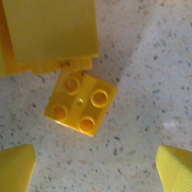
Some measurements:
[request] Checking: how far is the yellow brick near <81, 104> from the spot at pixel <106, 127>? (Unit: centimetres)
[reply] That's roughly 2.6 centimetres.
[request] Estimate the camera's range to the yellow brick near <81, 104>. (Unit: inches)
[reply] Looks like 3.3 inches.
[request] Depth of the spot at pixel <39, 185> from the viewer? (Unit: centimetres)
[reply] The depth is 10.9 centimetres.
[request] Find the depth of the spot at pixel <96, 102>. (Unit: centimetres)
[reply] Maybe 8.1 centimetres.
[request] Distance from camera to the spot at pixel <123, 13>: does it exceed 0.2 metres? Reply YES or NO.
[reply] NO
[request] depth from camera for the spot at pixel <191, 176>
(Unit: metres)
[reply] That's 0.062 metres.
